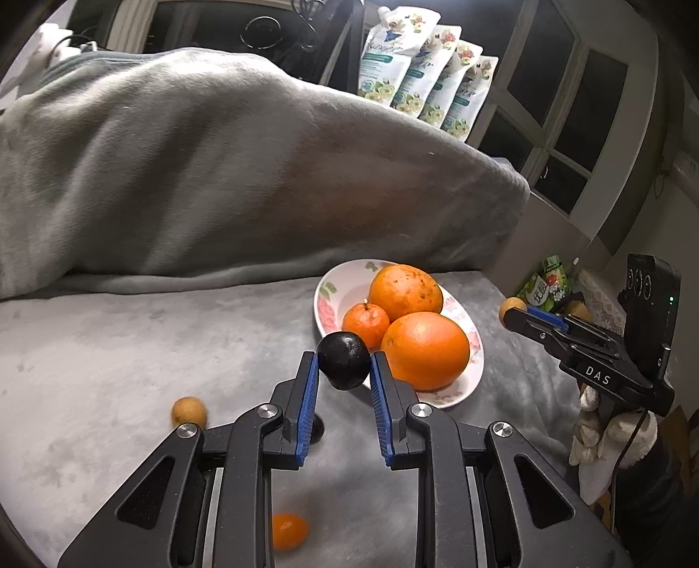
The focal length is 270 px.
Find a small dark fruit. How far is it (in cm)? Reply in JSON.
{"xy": [343, 359], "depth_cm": 11.5}
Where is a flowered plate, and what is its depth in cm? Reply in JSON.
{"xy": [326, 306], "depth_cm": 23.5}
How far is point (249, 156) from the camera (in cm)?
17.9
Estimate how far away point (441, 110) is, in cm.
38.8
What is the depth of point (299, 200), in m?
0.23
